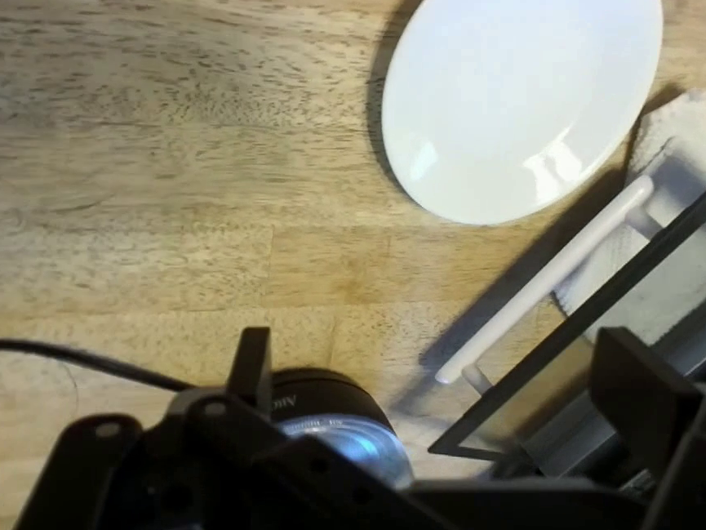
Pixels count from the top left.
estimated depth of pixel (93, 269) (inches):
13.5
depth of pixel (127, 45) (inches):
11.0
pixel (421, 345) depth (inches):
18.4
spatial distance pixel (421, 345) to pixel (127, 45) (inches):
11.7
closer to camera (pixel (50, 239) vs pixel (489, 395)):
pixel (50, 239)
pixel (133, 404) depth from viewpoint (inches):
16.1
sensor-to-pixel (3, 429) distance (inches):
15.3
